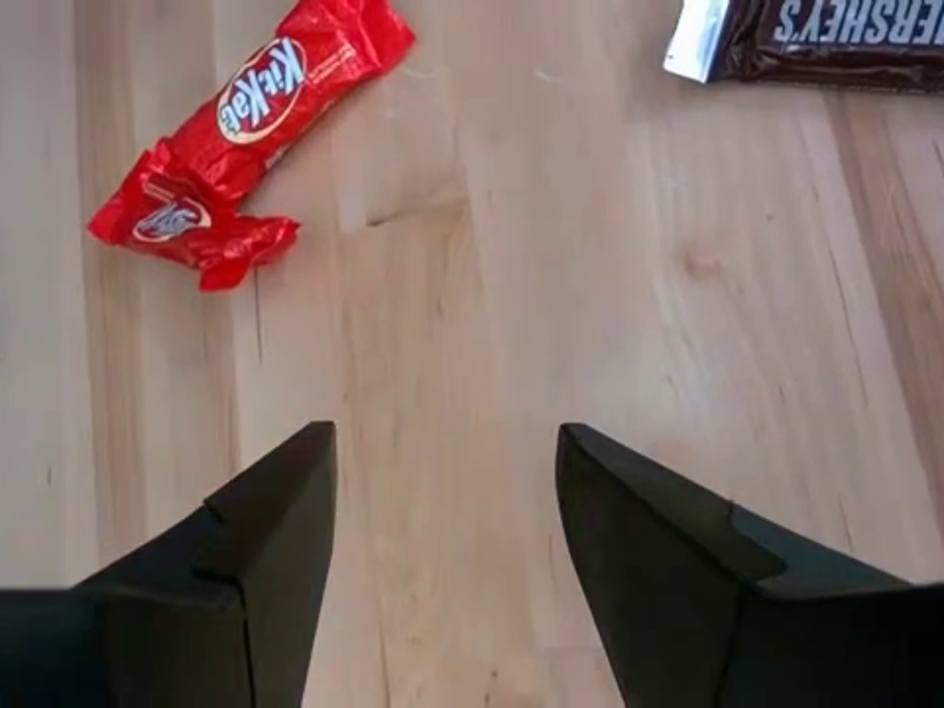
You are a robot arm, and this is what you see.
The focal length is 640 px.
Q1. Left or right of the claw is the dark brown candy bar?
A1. right

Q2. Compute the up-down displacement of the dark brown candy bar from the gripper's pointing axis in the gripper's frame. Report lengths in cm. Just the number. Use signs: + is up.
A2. +6.9

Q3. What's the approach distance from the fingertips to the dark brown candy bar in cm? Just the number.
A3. 5.2

